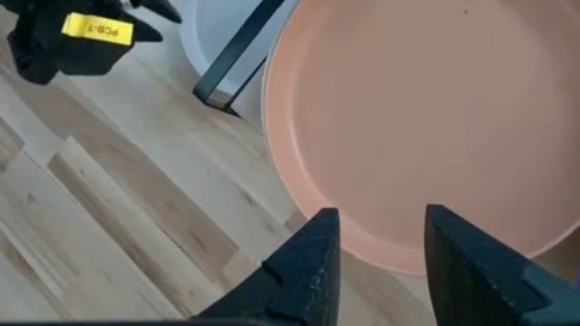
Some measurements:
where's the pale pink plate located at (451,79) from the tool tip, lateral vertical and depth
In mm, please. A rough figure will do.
53 mm to the right; 2 mm up; 160 mm forward
